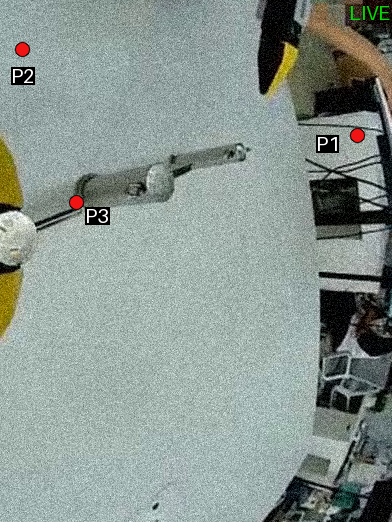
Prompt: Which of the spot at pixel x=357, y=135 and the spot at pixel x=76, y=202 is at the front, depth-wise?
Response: It's the spot at pixel x=76, y=202.

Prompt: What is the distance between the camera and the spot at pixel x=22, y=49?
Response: It's 133 mm away.

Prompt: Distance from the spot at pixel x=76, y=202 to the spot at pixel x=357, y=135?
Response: I'd say 1911 mm.

